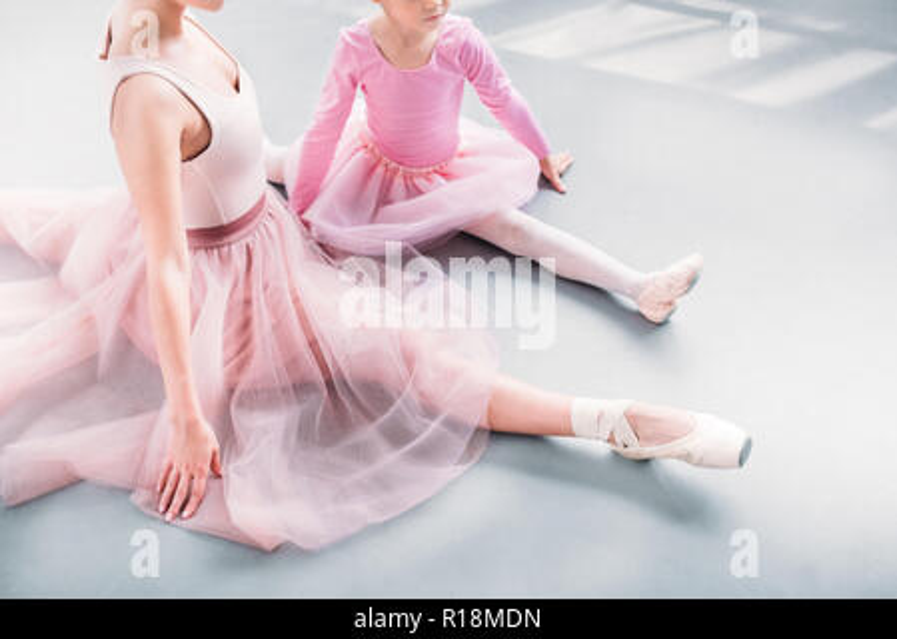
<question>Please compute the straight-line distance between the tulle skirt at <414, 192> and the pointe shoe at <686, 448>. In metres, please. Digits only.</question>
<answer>0.661</answer>
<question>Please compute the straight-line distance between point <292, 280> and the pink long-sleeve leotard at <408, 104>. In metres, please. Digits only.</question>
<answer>0.366</answer>
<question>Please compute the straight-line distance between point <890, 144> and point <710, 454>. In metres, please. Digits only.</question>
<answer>0.883</answer>
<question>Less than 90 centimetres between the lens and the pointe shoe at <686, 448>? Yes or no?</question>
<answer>No.</answer>
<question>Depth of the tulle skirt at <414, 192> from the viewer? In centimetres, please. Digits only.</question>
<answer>247.4</answer>
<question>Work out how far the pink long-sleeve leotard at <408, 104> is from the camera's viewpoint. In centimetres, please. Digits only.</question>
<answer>237.1</answer>
